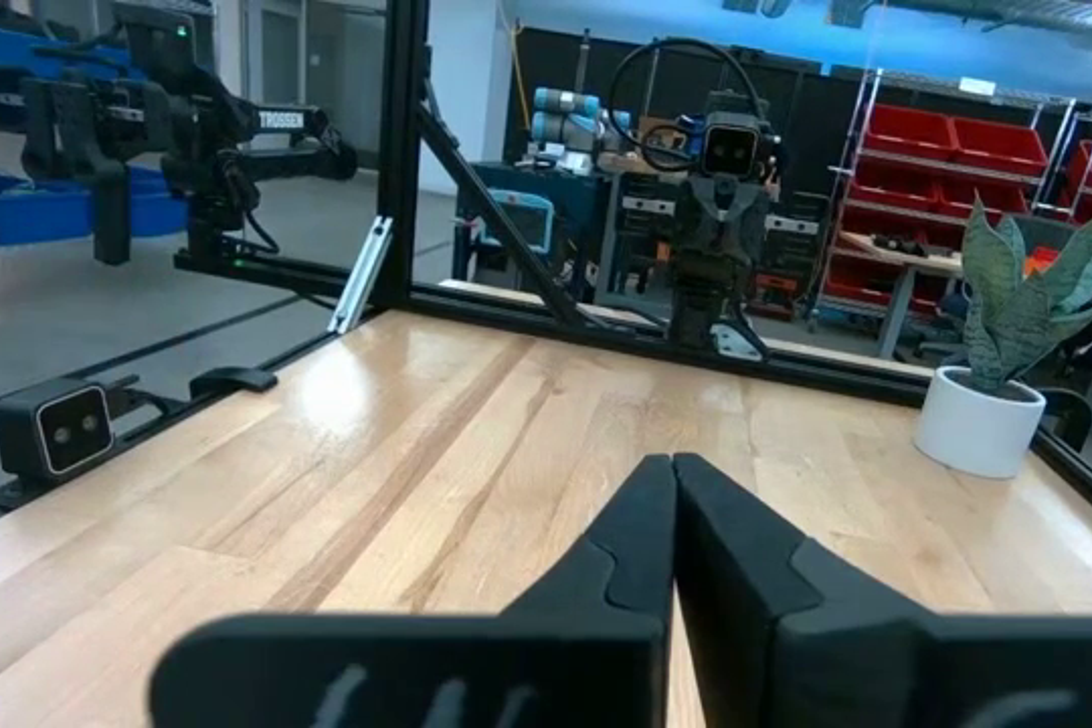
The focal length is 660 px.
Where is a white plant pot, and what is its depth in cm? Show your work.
Pixel: (975, 427)
Edge pixels: (961, 470), (988, 394)
Span in the image = √((988 - 961)² + (470 - 394)²) = 81 px
Physical span ≈ 7.2 cm
Distance from the camera = focal length × physical span / span in the image = 660 × 7.2 / 81 = 58.7 cm
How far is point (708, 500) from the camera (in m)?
0.085
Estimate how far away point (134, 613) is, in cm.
29.4
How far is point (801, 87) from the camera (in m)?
3.868
